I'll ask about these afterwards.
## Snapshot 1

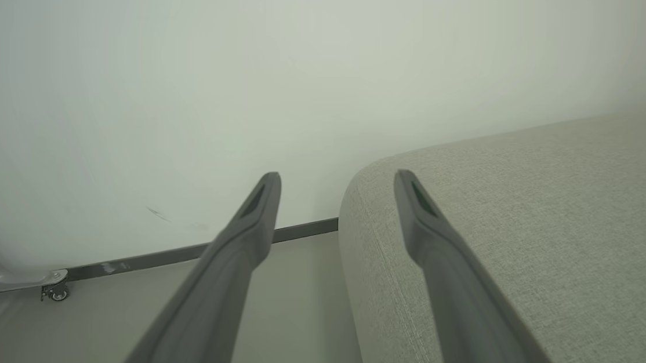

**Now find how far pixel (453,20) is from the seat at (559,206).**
0.446 metres

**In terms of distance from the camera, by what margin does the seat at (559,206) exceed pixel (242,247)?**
0.202 metres

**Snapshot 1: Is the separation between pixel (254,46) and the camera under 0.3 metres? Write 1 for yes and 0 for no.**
0

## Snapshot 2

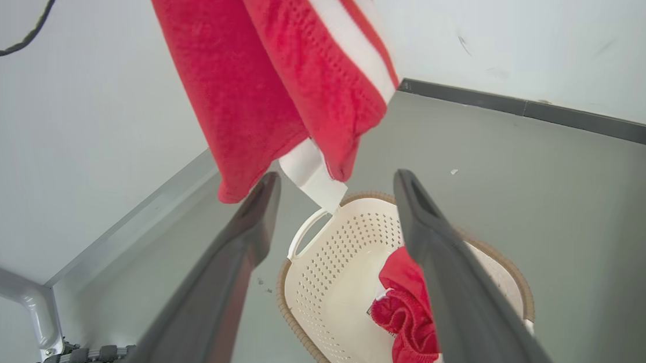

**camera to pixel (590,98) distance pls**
0.531 metres

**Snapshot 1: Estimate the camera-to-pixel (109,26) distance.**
0.510 metres

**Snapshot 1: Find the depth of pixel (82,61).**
0.536 metres

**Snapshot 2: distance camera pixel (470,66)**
0.665 metres

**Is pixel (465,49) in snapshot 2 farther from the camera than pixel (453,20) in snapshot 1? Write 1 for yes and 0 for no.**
1

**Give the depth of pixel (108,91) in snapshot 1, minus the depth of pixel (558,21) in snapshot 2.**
0.080 metres

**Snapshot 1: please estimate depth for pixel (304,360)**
0.553 metres

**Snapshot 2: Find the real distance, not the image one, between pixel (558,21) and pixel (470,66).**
0.190 metres

